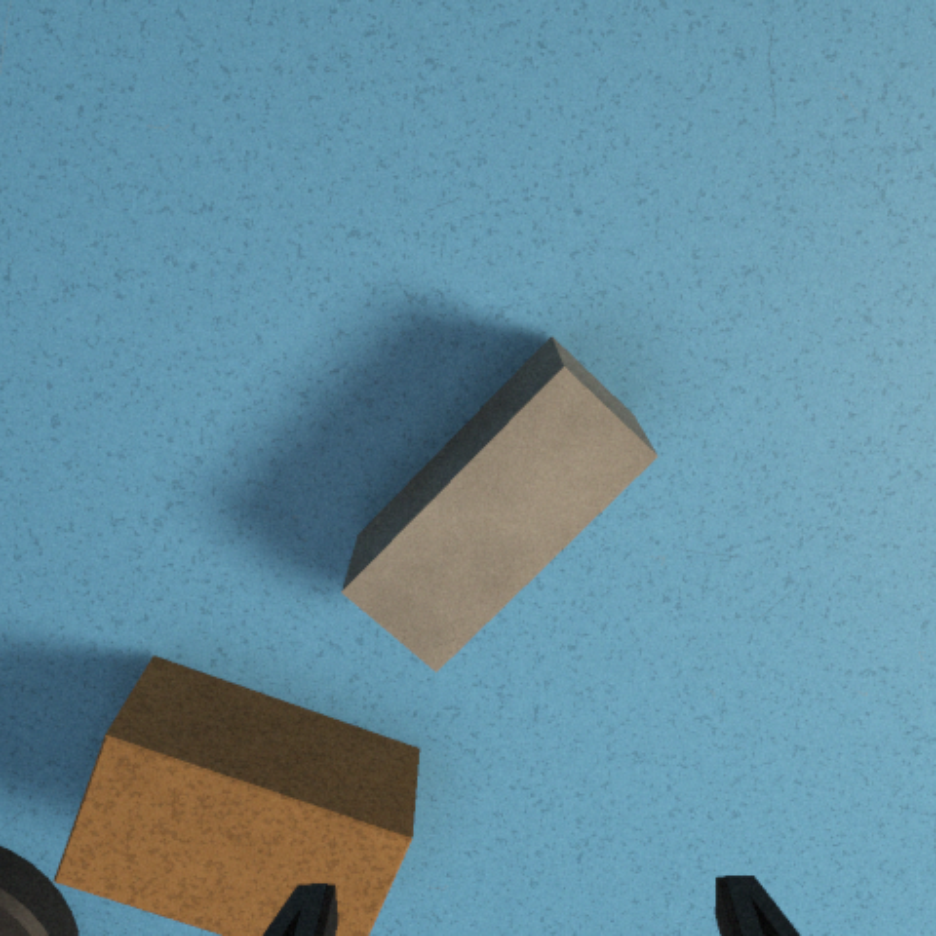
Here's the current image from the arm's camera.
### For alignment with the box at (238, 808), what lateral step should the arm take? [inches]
Close to 3.1in to the left.

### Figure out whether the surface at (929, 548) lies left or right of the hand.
Right, as far as I can tell.

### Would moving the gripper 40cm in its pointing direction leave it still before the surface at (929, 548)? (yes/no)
No.

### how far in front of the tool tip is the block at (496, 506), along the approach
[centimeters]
Roughly 16.0cm.

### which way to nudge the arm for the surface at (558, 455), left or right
Right.

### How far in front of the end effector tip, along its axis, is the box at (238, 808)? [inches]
Close to 6.0in.

